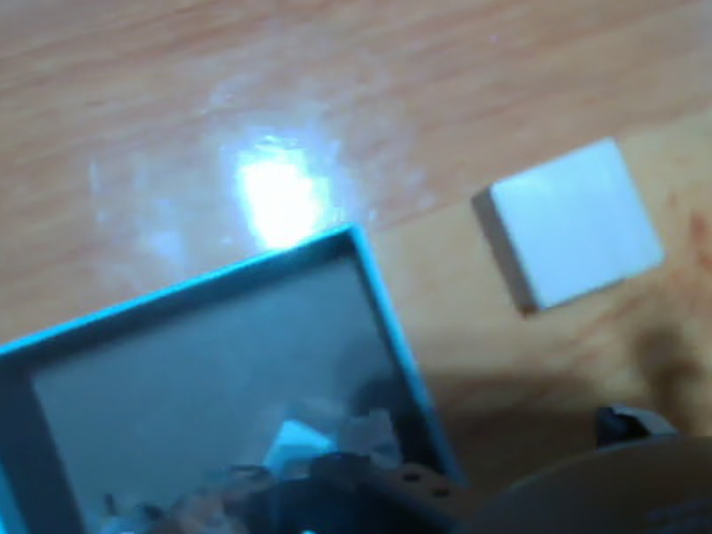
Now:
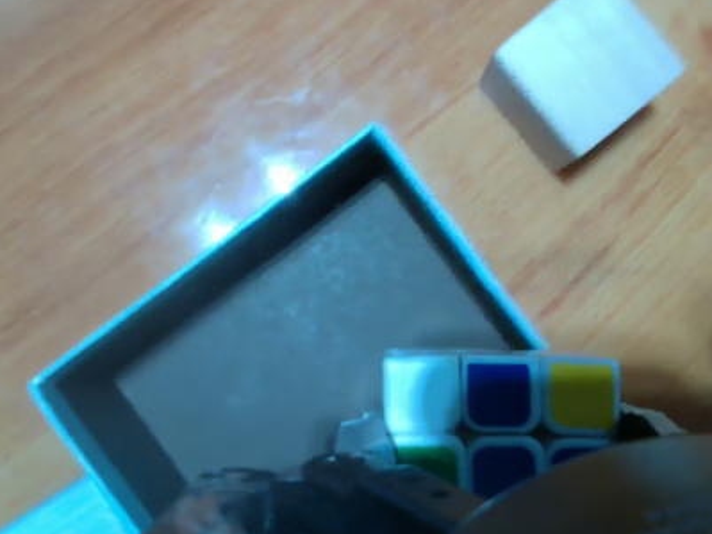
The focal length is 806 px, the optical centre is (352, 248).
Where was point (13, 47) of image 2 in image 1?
[32, 14]
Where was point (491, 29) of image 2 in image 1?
[496, 152]
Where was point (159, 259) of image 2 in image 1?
[110, 268]
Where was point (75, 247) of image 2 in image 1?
[31, 229]
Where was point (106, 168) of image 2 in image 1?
[86, 162]
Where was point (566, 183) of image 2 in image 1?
[525, 317]
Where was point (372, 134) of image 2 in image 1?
[350, 231]
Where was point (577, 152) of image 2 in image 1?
[542, 303]
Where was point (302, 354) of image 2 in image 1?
[220, 403]
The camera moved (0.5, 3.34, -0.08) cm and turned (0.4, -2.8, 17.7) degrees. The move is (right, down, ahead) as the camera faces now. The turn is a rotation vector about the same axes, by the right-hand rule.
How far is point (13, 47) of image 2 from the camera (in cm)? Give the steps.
Match in image 1: (32, 14)
Lens distortion: small
Corrected for the turn = (32, 14) rotated by (-0.4, 2.8, -17.7) degrees = (23, 125)
Disparity in y = 125 − 47 = 78 px
Pixels from centre = 125 − 248 = -123 px
Depth = (focal length × move down − pixels from centre × move ahead) / disparity = (806 × 3.34 − (-123) × (-0.08)) / 78 = (2692.04 − 9.84) / 78 = 2682.2 / 78 = 34.4 cm
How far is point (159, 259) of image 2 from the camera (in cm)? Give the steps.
Match in image 1: (110, 268)
Lens distortion: small
Corrected for the turn = (110, 268) rotated by (-0.4, 2.8, -17.7) degrees = (170, 339)
Disparity in y = 339 − 259 = 80 px
Pixels from centre = 339 − 248 = 91 px
Depth = (focal length × move down − pixels from centre × move ahead) / disparity = (806 × 3.34 − 91 × (-0.08)) / 80 = (2692.04 − (-7.28)) / 80 = 2699.32 / 80 = 33.7 cm
